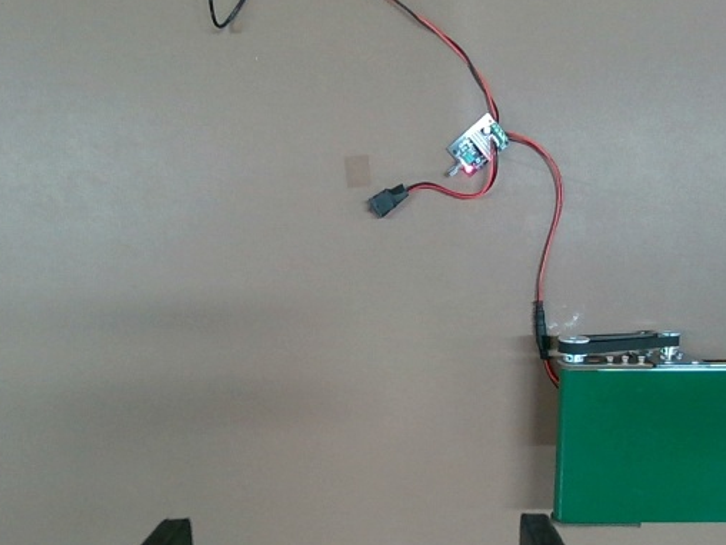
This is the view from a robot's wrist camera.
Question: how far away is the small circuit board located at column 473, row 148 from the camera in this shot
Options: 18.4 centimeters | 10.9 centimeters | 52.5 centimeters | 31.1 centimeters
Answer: 52.5 centimeters

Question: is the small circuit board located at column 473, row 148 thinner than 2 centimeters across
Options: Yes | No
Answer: No

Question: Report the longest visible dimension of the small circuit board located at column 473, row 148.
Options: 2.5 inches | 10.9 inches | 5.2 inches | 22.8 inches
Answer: 2.5 inches

